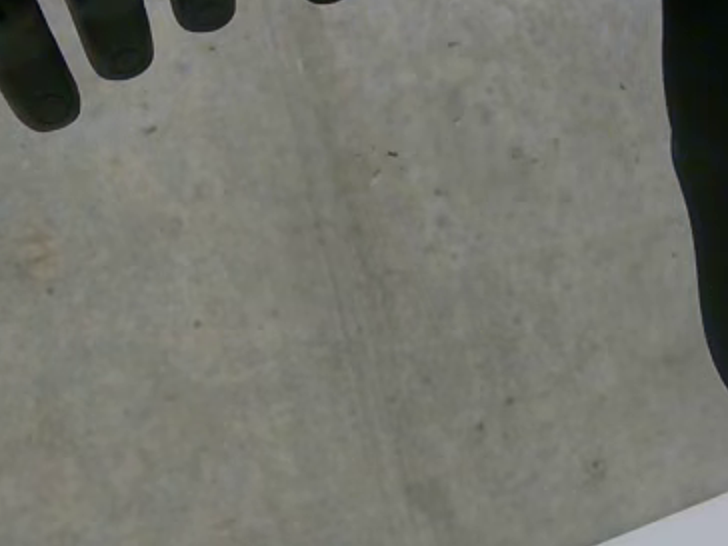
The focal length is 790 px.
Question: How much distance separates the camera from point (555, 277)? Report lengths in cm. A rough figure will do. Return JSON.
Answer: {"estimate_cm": 78}

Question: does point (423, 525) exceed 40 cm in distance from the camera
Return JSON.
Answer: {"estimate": true}

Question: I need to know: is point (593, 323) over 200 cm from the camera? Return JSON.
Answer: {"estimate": false}

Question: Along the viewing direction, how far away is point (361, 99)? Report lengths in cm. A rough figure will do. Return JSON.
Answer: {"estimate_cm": 73}

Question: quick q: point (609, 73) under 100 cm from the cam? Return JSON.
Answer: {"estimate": true}

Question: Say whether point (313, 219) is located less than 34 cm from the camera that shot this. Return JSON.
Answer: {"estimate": false}

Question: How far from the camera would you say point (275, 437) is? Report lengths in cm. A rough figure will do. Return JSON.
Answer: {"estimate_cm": 69}

